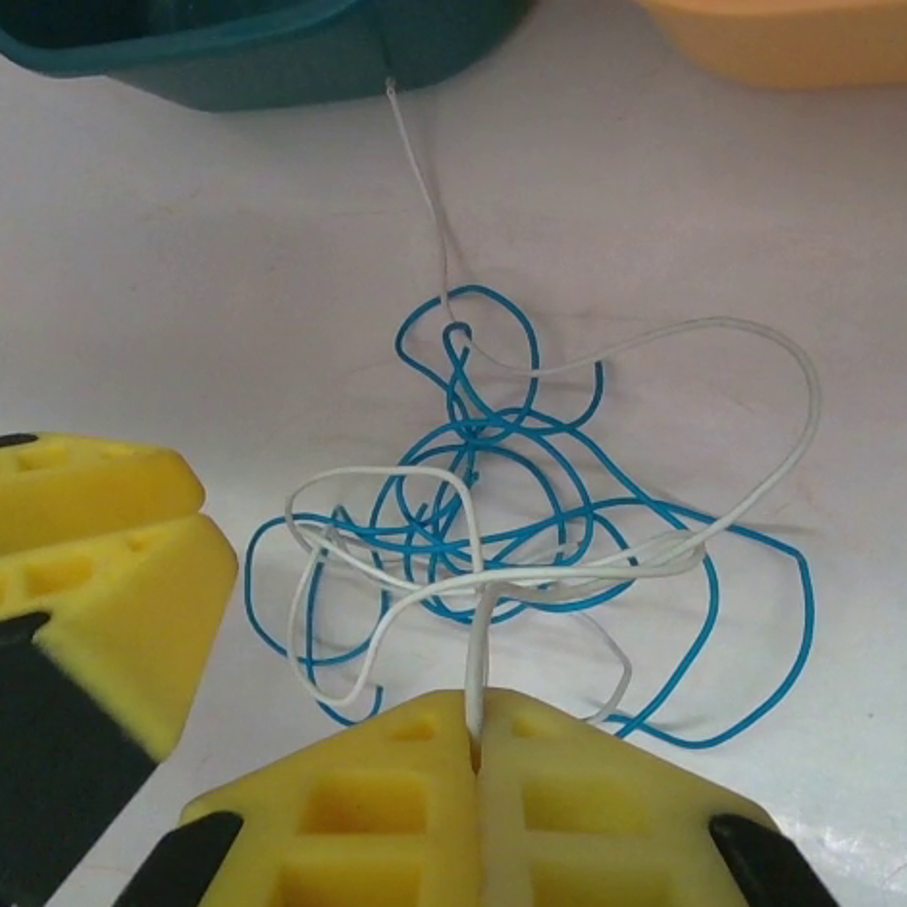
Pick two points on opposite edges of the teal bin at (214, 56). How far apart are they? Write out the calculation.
True size ≈ 12.4 cm
Opposite edges: (4, 55), (482, 55)
Apparent size = 482 - 4 = 478 px
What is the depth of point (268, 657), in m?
0.251
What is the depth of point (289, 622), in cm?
24.5
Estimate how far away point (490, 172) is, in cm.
21.0
